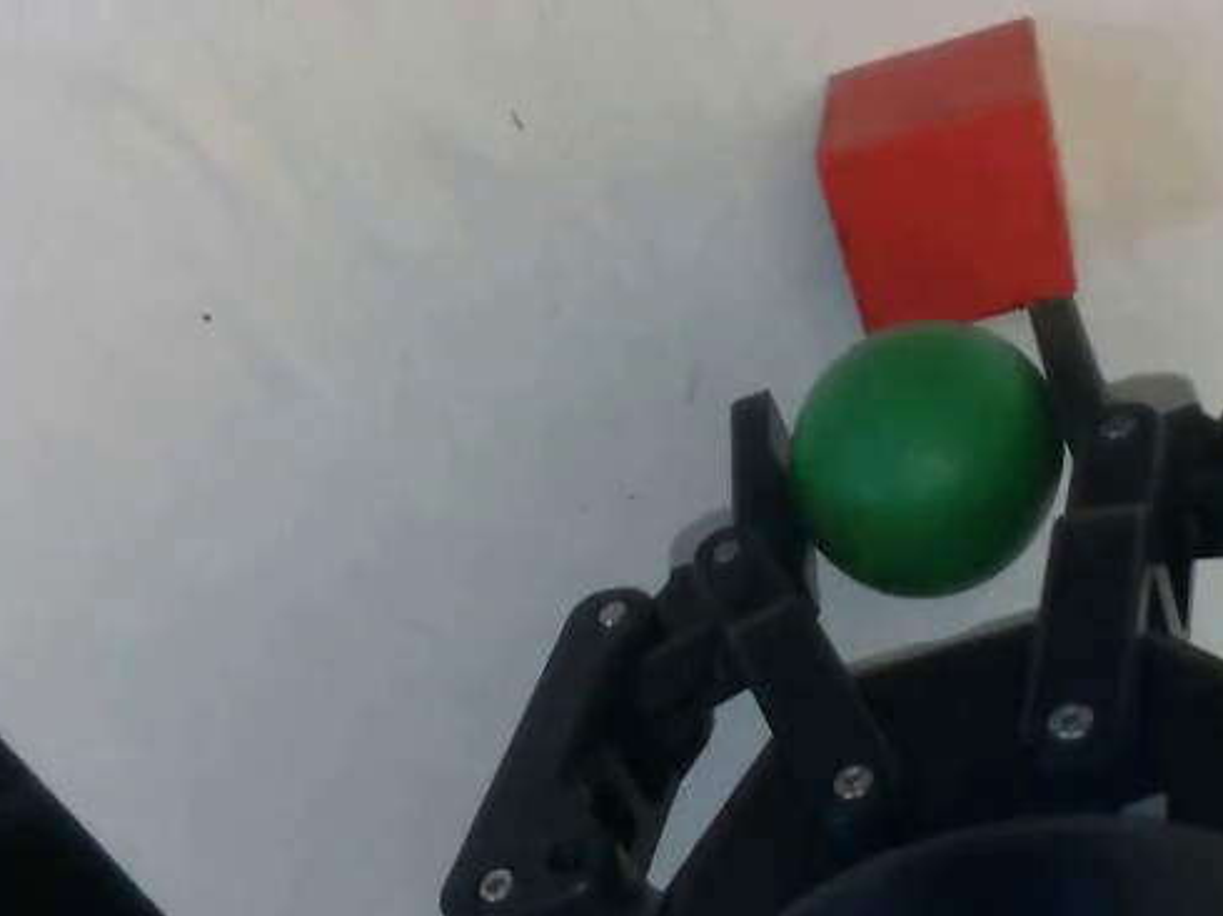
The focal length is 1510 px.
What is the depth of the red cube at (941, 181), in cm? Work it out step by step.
Actual size ≈ 4.9 cm
Endpoints: (829, 206), (1056, 157)
Size in the image = √((1056 - 829)² + (206 - 157)²) = 232 px
Distance = focal length · actual size / size in the image = 1510 · 4.9 / 232 = 31.9 cm
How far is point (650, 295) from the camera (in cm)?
41.2
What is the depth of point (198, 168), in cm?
40.3
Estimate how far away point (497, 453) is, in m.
0.451
